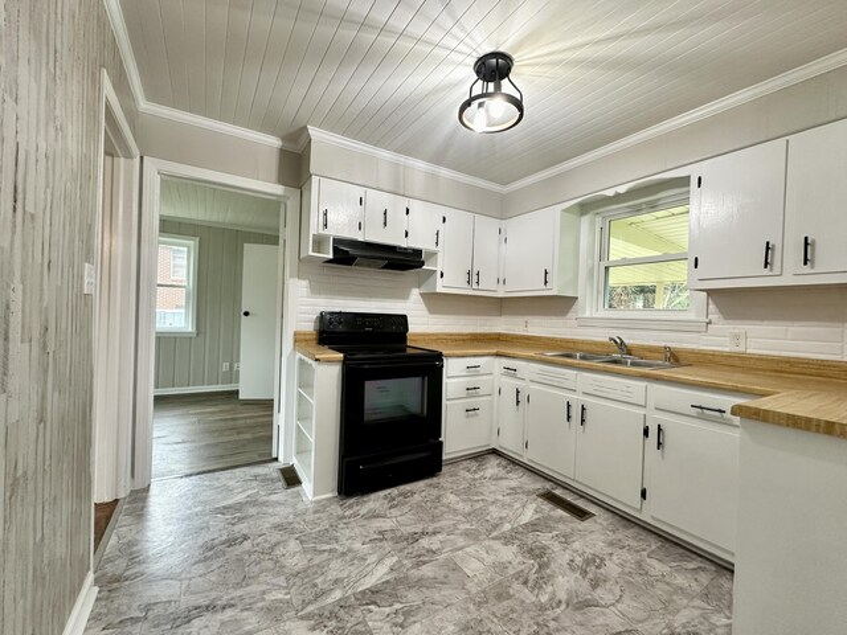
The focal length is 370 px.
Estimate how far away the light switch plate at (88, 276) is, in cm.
143.5
